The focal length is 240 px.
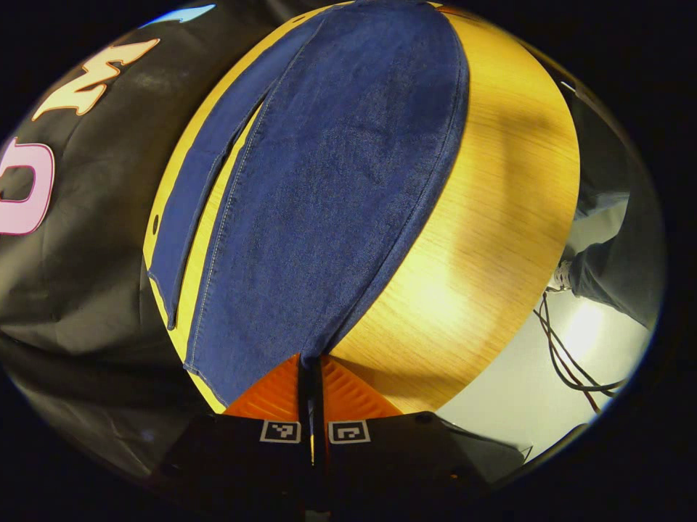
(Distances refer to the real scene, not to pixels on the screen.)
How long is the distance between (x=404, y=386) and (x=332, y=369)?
0.150 ft

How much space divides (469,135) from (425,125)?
29 mm

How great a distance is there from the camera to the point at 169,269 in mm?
301

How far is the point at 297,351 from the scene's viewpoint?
0.156 meters

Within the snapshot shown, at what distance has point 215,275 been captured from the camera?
9.01 inches

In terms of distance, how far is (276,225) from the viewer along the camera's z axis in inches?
7.10

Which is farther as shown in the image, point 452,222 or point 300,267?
point 300,267

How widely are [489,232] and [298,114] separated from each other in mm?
203

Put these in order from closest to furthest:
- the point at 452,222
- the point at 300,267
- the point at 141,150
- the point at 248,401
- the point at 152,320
the point at 248,401
the point at 452,222
the point at 300,267
the point at 141,150
the point at 152,320

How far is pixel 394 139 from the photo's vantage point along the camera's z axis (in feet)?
0.428

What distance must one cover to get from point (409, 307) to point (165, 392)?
0.680 m

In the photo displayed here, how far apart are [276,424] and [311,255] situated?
12.1 centimetres

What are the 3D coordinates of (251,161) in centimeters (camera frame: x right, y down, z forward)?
(-9.9, -12.2, 21.0)

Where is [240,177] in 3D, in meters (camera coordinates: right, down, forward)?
(-0.113, -0.104, 0.217)

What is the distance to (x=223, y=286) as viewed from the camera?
0.718ft

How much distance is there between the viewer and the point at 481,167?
0.342 feet

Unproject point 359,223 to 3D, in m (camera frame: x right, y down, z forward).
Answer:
(0.007, -0.026, 0.142)

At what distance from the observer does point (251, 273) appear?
193mm

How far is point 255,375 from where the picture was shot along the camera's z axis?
0.588 feet

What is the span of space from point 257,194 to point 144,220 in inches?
25.80

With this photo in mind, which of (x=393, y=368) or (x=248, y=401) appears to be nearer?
(x=248, y=401)

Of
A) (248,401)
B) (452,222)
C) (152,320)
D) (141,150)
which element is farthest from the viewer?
(152,320)

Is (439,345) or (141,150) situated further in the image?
(141,150)
